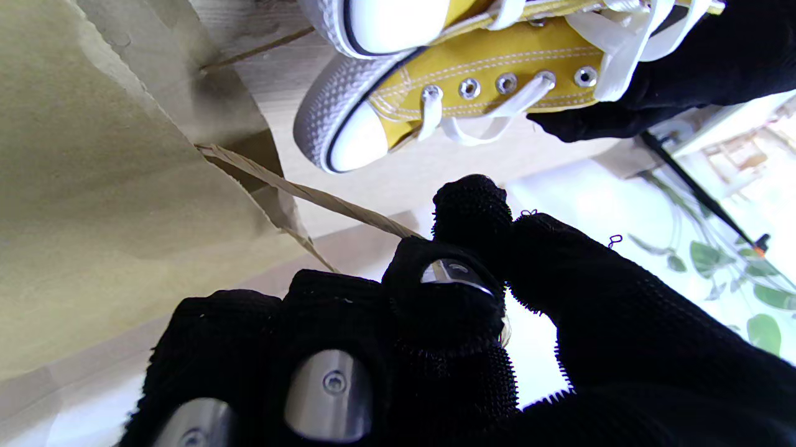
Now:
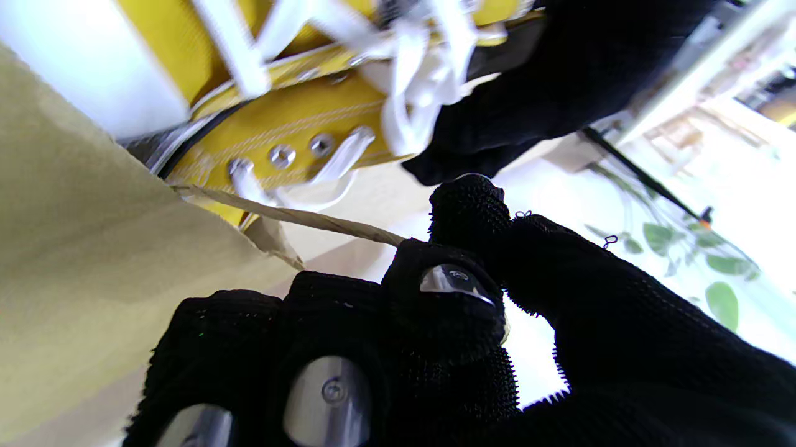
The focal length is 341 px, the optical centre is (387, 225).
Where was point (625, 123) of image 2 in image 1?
[683, 135]
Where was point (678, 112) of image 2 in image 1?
[744, 131]
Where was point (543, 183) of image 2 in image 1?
[590, 185]
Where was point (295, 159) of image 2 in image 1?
moved
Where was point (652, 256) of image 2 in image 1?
[695, 277]
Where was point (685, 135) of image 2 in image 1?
[748, 156]
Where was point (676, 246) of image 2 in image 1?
[724, 270]
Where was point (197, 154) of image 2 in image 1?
moved
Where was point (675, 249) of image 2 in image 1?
[721, 273]
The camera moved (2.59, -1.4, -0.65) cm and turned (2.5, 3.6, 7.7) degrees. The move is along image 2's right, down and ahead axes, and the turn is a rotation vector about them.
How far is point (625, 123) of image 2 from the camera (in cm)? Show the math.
Match in image 1: (683, 135)
Lens distortion: small
Without the rotation = (683, 135) rotated by (-2.5, -3.6, -7.7) degrees = (632, 120)
Shift in x = 632 - 625 = 7 px, too small to triangulate
Depth ≈ 108.6 cm
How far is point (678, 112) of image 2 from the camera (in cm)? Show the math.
Match in image 1: (744, 131)
Lens distortion: too large to triangulate
Depth ≈ 118.6 cm
